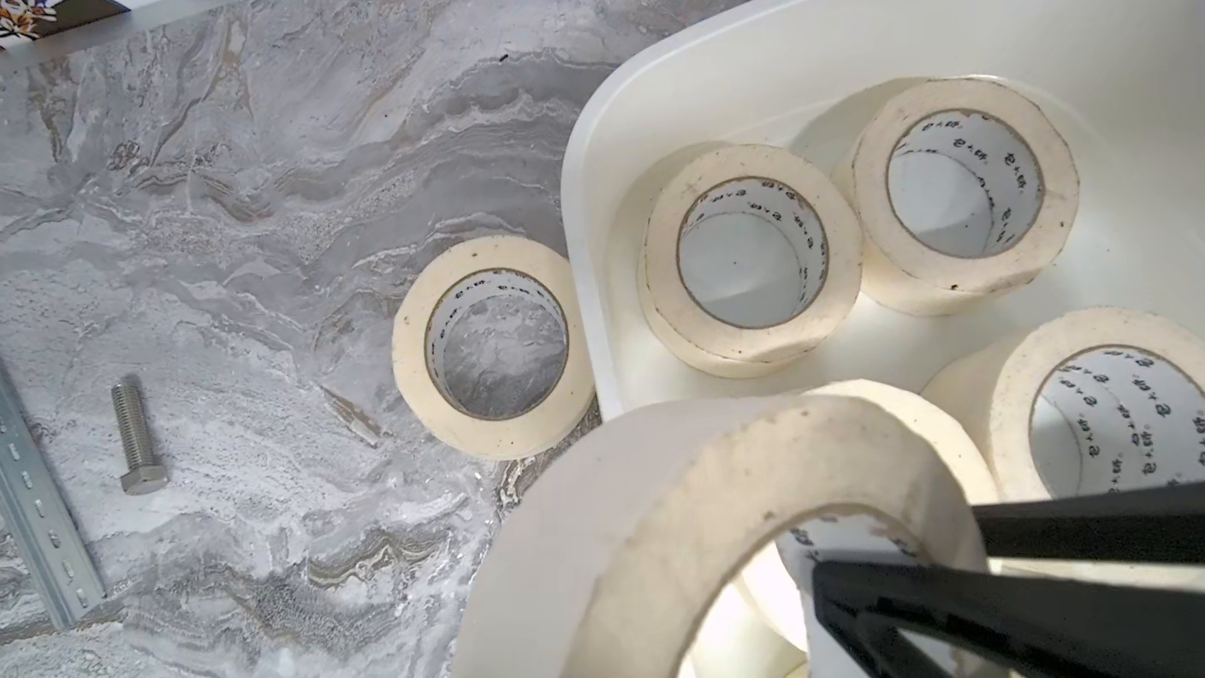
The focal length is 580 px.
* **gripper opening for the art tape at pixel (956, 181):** 0.115 metres
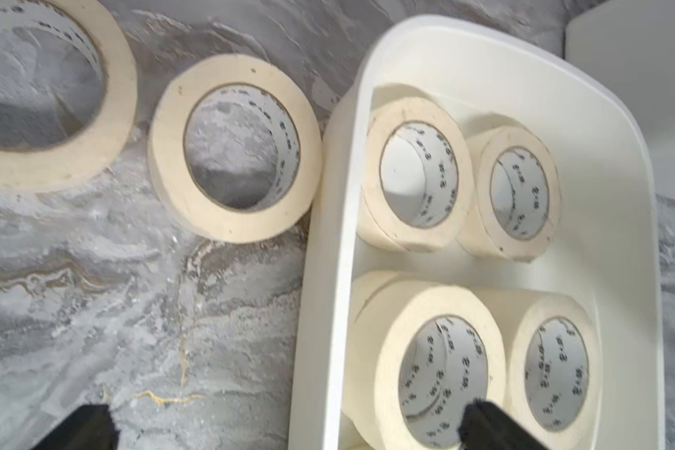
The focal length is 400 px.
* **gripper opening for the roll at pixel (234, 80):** 0.114 metres
